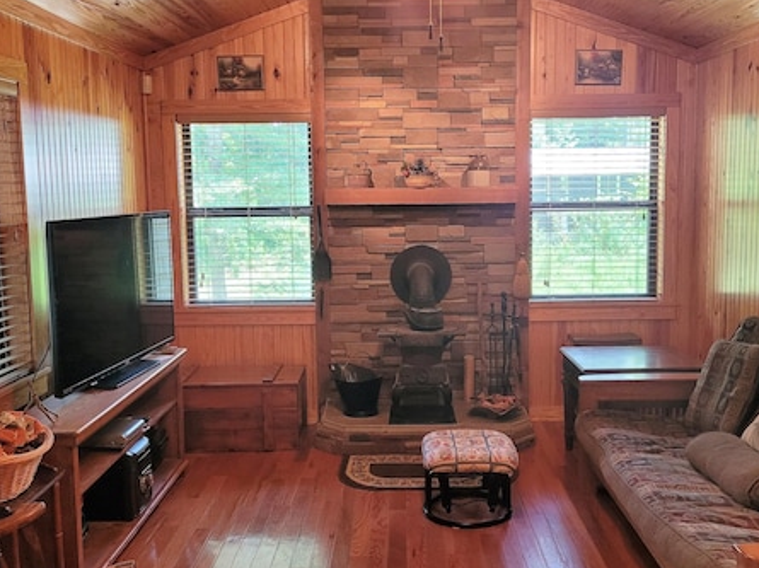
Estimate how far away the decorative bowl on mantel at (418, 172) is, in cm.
496.5
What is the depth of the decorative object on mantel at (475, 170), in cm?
499.2
